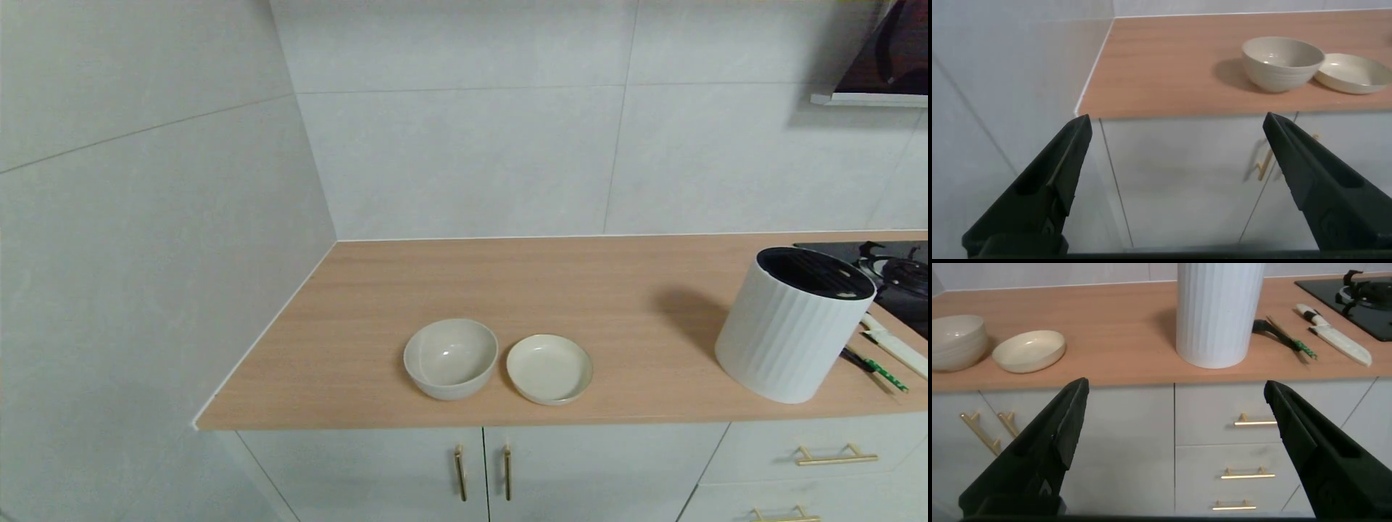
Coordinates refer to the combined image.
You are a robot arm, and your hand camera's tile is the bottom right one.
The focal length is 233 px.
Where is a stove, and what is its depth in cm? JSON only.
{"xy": [1356, 299], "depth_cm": 60.5}
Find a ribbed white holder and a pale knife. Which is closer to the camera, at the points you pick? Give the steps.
Ribbed white holder: pixel (1219, 309), depth ≈ 35.0 cm
Pale knife: pixel (1334, 333), depth ≈ 46.8 cm
Depths: 35.0 < 46.8
Closer: ribbed white holder
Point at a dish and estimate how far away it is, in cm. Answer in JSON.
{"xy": [1029, 349], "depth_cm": 46.7}
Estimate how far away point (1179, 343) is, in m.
0.436
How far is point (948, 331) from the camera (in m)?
0.495
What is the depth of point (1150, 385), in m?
0.436
